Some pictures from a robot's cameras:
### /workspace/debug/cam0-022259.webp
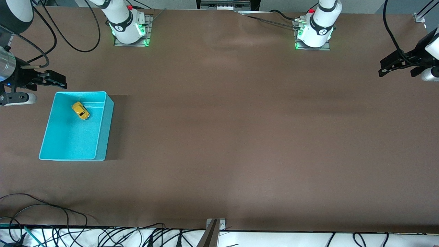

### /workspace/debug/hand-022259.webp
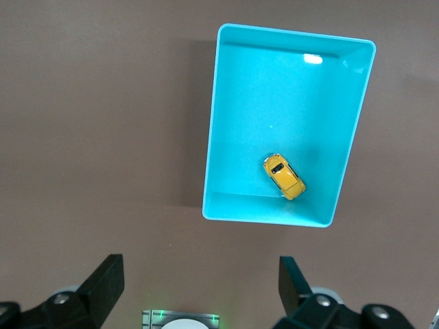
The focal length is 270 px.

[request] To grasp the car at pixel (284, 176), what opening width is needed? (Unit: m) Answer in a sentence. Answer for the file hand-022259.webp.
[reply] The car at pixel (284, 176) has a width of 0.045 m.
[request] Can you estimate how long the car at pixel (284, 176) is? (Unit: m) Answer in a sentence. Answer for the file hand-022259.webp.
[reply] The real-world length of the car at pixel (284, 176) comes to approximately 0.104 m.
